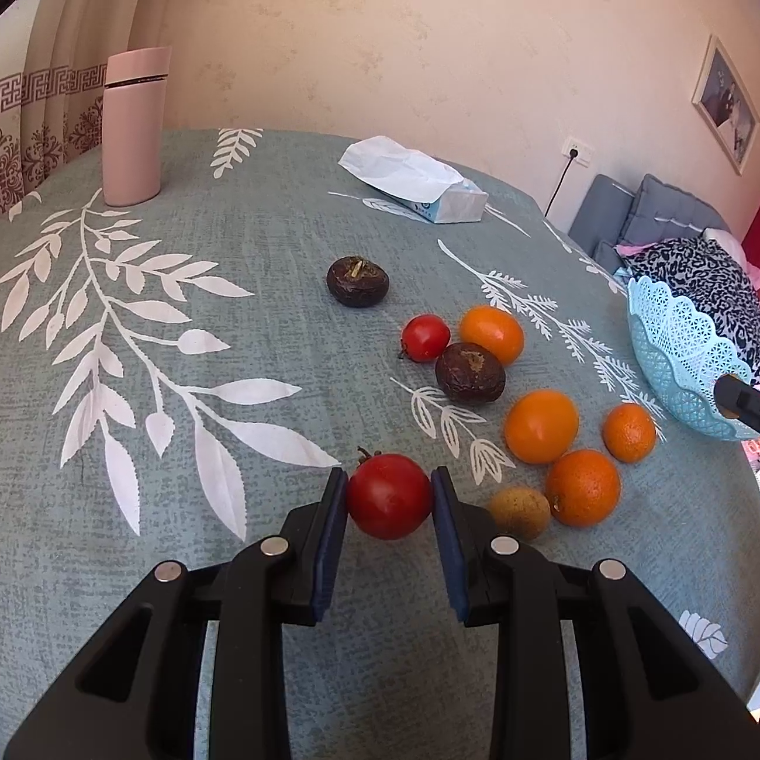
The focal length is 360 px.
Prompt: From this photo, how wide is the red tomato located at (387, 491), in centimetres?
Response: 2.6 cm

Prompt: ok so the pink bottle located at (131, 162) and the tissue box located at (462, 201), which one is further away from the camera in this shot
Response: the tissue box

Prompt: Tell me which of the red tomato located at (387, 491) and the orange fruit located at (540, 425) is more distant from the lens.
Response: the orange fruit

